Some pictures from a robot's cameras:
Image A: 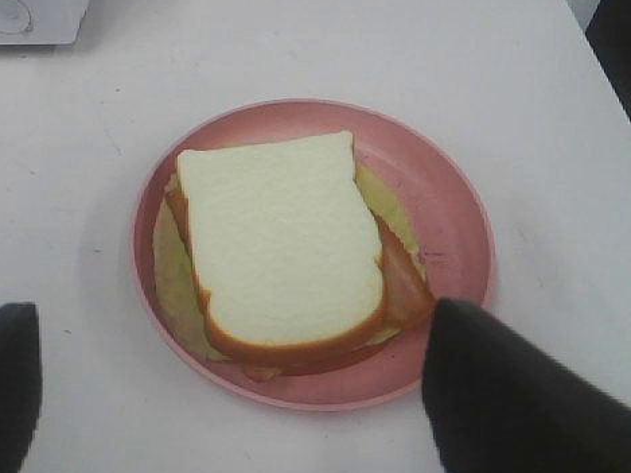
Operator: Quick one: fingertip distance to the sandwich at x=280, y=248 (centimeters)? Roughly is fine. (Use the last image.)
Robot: 23 centimeters.
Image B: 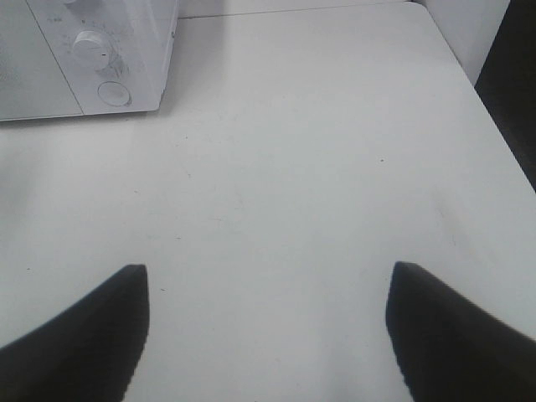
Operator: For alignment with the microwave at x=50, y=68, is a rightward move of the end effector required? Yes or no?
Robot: No.
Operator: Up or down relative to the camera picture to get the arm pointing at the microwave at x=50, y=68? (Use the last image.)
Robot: Up.
